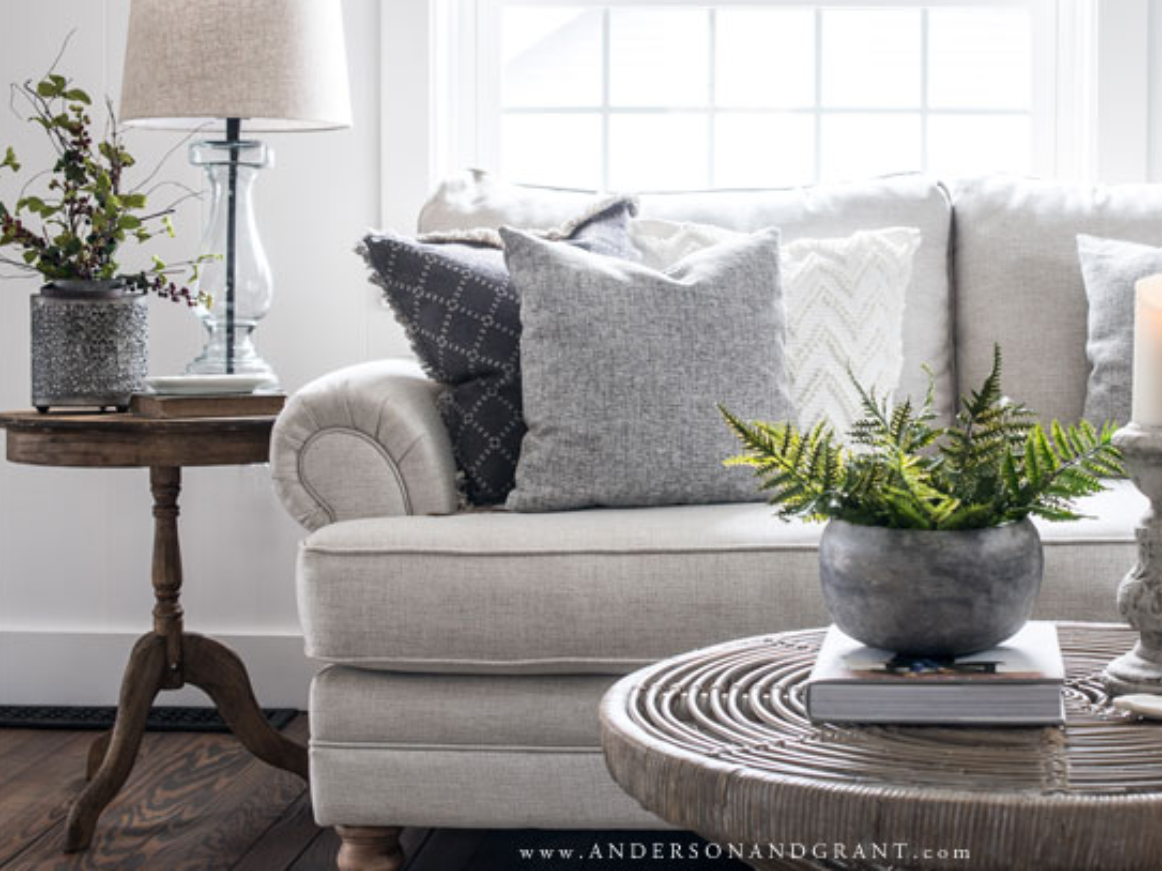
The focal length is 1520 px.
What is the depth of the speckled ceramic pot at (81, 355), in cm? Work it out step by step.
Edges: (88, 283), (88, 411)
Physical size ≈ 21.0 cm
Size in the image = 411 - 283 = 128 px
Depth = focal length · physical size / size in the image = 1520 · 21.0 / 128 = 249.4 cm
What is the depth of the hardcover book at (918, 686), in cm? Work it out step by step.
Edges: (809, 673), (1065, 673)
Physical size ≈ 19.2 cm
Size in the image = 1065 - 809 = 256 px
Depth = focal length · physical size / size in the image = 1520 · 19.2 / 256 = 114.0 cm
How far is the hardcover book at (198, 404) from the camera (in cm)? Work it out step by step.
Edges: (130, 406), (283, 406)
Physical size ≈ 24.3 cm
Size in the image = 283 - 130 = 153 px
Depth = focal length · physical size / size in the image = 1520 · 24.3 / 153 = 241.4 cm
